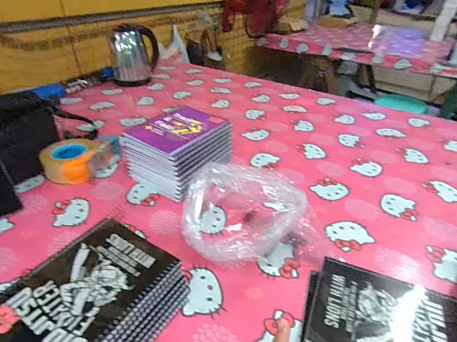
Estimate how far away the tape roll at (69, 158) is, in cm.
69.6
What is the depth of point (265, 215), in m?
0.460
